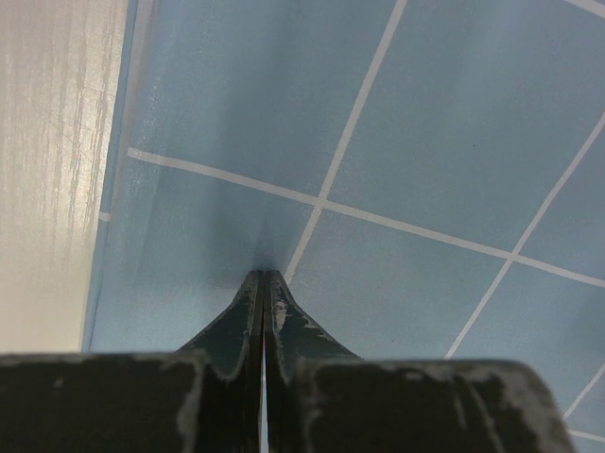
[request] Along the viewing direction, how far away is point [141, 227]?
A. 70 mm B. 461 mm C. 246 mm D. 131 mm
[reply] D. 131 mm
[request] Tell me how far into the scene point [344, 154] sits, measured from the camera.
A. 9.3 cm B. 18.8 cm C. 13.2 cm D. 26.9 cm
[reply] C. 13.2 cm
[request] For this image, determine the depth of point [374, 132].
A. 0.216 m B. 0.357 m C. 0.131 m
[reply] C. 0.131 m
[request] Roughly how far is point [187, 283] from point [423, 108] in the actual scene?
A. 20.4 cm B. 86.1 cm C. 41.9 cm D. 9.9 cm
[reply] D. 9.9 cm
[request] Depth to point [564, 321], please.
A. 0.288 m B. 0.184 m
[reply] B. 0.184 m
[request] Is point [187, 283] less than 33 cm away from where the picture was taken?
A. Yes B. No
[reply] A. Yes
